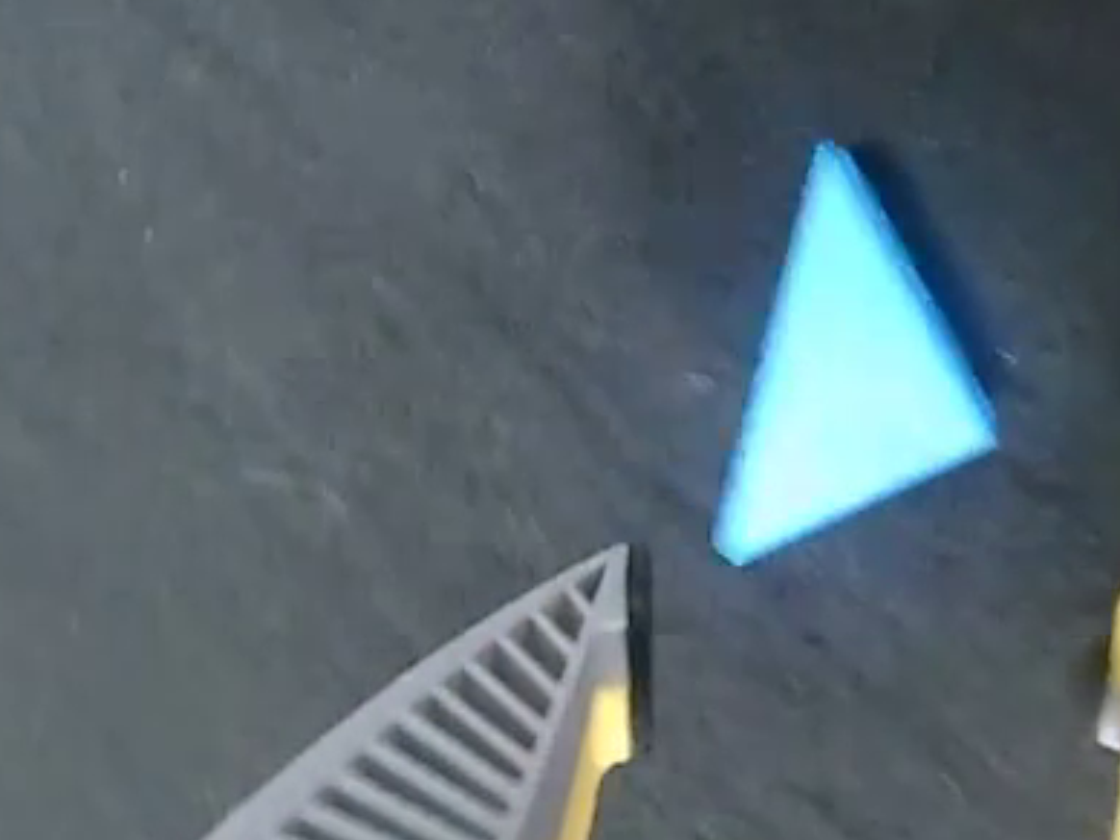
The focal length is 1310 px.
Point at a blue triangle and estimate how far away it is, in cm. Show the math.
Pixel: (867, 402)
Opposite edges: (764, 349), (990, 410)
Span in pixels = √((990 − 764)² + (410 − 349)²) = 234 px
Actual span ≈ 2.5 cm
Depth = focal length × actual span ÷ span in pixels = 1310 × 2.5 ÷ 234 = 14.0 cm
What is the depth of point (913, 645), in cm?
15.9
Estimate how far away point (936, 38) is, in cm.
13.8
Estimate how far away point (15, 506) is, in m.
0.19
